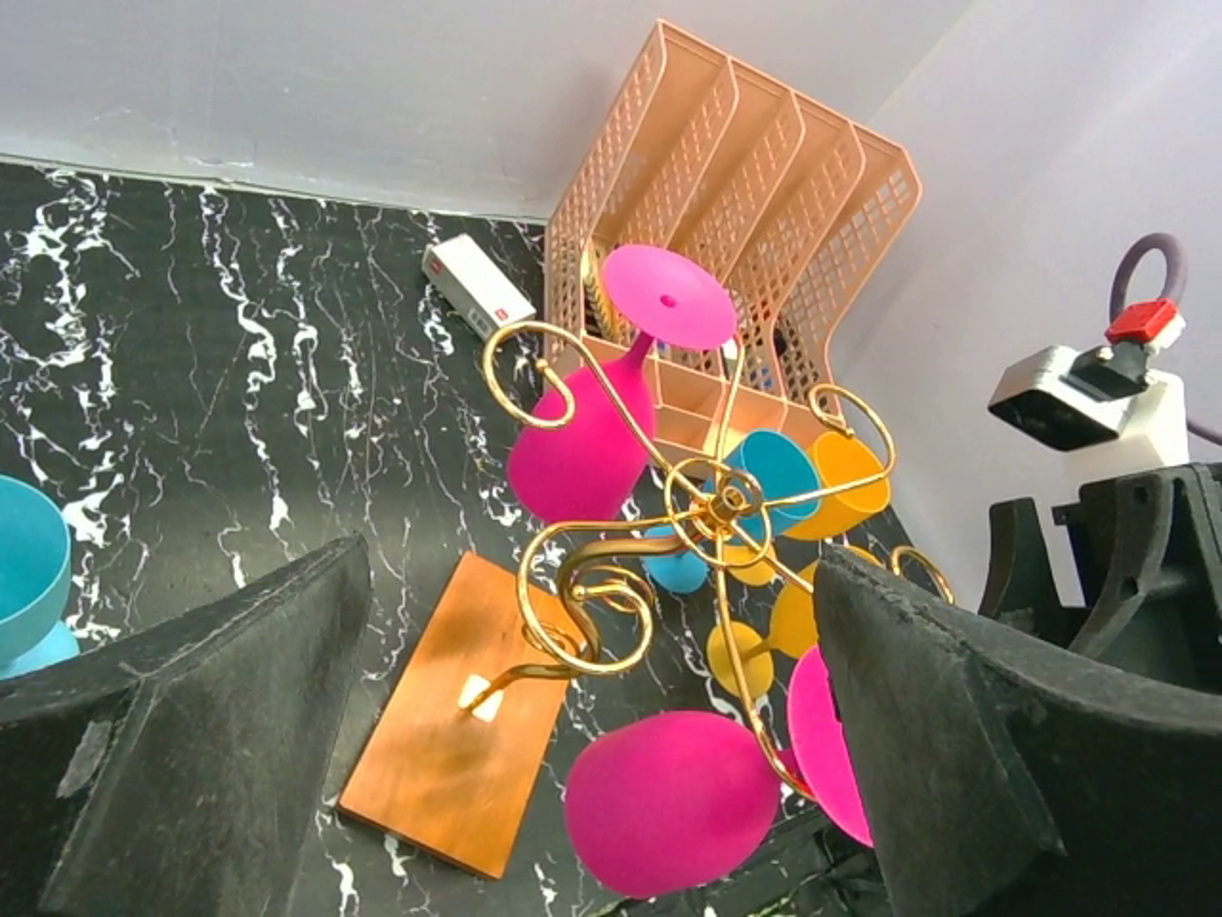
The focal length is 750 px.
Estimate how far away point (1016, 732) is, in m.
0.076
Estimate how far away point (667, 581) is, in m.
0.710
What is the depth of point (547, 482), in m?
0.459
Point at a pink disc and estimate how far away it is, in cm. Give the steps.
Location: (663, 291)
Edge pixels: (603, 264), (734, 330)
Size in the image = √((734 − 603)² + (330 − 264)²) = 147 px
True size ≈ 7.5 cm
Distance from the camera = focal length × true size ÷ size in the image = 750 × 7.5 ÷ 147 = 38.3 cm
